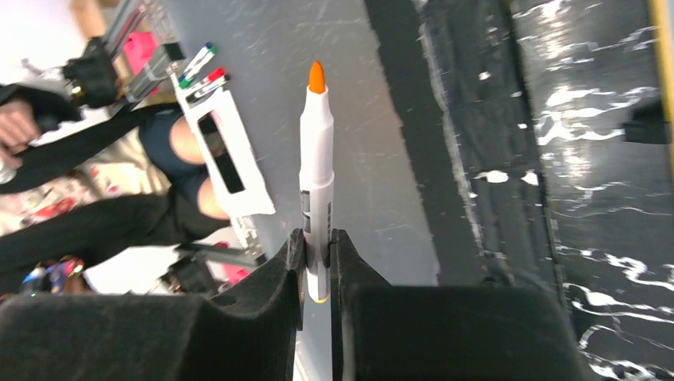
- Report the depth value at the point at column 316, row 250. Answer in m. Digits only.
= 0.125
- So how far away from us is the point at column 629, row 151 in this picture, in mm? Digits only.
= 242
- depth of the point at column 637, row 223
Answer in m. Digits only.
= 0.256
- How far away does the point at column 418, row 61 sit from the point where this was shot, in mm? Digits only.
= 319
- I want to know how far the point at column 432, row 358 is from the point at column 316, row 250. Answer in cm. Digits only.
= 9.7
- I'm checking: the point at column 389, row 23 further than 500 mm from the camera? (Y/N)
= N
